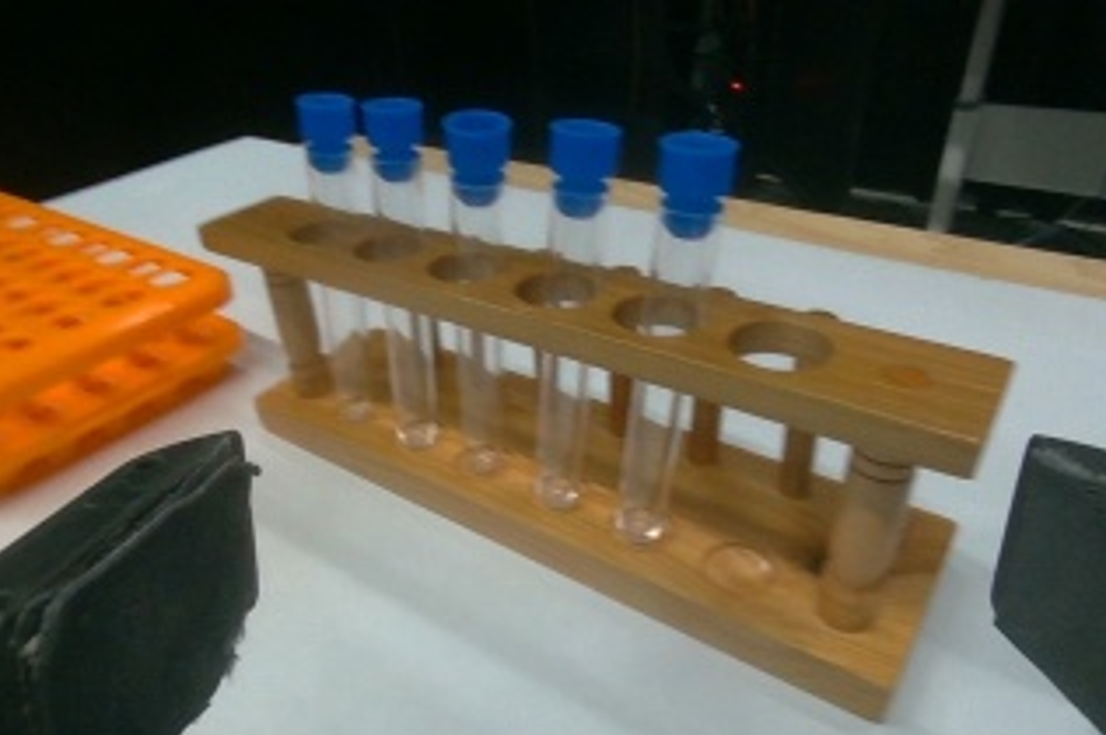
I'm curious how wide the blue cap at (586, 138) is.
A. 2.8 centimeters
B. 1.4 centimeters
B
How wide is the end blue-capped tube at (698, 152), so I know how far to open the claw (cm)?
1.5 centimeters
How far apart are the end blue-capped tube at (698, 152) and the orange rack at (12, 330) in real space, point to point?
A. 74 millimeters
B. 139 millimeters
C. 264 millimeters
C
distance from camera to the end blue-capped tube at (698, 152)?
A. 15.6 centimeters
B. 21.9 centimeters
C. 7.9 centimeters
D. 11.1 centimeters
A
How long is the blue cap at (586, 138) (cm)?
2.1 centimeters
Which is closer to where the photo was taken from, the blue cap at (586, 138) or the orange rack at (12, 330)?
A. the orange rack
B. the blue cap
B
